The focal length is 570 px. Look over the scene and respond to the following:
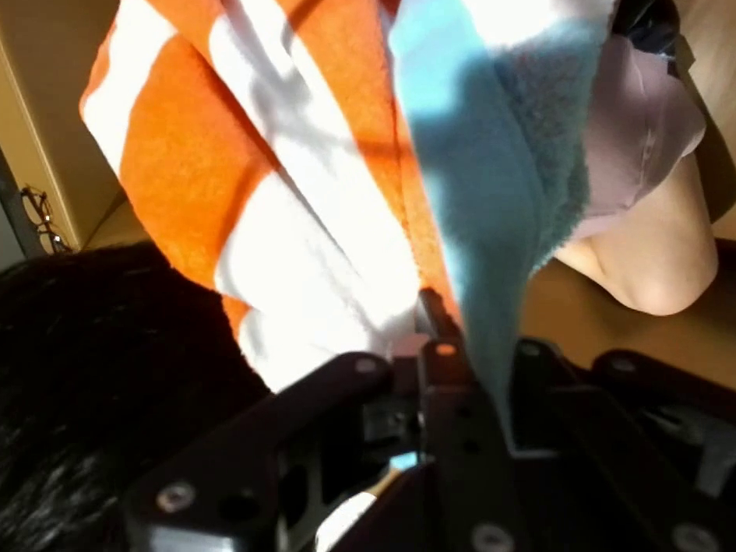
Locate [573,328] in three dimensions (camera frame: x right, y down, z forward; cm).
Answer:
(27.3, 6.9, 76.6)

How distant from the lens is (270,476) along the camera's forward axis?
90mm

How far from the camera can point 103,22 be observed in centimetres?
95.8

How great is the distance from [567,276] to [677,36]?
0.329 meters

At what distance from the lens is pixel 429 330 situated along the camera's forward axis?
5.98 inches

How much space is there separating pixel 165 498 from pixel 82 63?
3.381 feet

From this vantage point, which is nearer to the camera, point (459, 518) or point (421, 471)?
point (459, 518)

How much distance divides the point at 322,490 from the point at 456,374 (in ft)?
0.116

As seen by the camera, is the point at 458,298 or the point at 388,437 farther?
the point at 458,298

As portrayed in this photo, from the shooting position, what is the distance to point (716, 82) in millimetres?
705

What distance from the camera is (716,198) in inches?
31.05

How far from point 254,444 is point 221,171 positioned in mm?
121

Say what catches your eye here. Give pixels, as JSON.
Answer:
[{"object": "towel", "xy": [477, 166]}]

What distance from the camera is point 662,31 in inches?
25.96

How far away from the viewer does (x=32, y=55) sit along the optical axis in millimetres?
844

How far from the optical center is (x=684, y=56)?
701 millimetres

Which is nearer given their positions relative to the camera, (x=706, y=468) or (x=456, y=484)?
(x=456, y=484)

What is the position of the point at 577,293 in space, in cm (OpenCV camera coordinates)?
(29.2, 2.5, 80.4)
